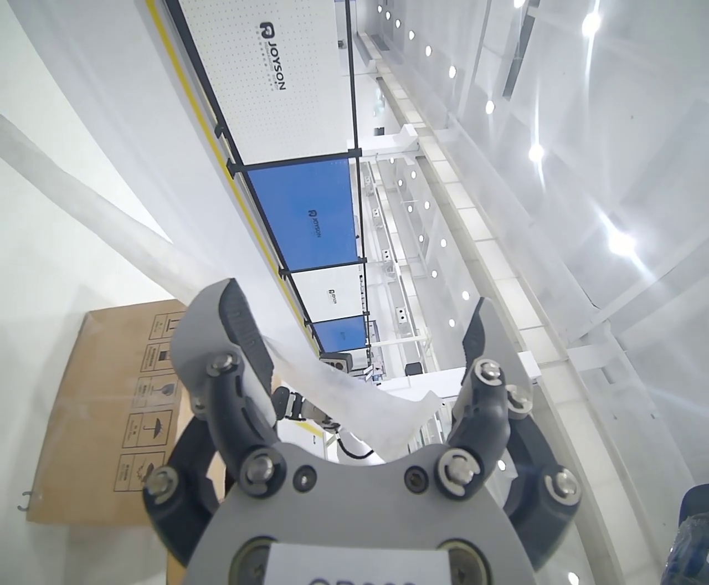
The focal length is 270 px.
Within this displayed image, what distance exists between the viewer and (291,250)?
10.298ft

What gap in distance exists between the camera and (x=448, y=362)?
6.330m

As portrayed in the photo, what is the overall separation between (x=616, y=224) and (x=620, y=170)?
745 millimetres

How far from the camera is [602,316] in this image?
4098 mm

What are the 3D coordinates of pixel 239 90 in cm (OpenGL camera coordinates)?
(-88.7, 147.3, -184.3)

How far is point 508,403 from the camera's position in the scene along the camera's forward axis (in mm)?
79

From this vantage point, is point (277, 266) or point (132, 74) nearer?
point (132, 74)

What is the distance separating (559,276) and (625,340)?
143.5 cm

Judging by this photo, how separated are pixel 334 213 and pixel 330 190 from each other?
0.913 feet

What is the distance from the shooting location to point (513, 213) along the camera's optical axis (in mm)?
5280

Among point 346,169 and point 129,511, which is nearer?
point 129,511

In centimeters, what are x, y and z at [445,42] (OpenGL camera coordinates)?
(185.7, 557.3, -554.8)

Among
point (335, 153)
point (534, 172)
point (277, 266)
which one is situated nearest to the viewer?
point (335, 153)

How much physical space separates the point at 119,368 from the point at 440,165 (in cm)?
733.5

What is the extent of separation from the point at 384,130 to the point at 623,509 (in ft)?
28.621

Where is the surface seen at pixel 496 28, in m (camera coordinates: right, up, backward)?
(2.415, 4.772, -4.375)

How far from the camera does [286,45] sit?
168.6 cm

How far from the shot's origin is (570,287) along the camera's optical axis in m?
4.521

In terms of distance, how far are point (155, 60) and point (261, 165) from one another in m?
0.992

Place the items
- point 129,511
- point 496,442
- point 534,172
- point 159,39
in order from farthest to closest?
point 534,172 → point 159,39 → point 129,511 → point 496,442

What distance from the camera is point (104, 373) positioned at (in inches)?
10.91

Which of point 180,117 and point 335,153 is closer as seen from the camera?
point 180,117

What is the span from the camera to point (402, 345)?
6.839 metres
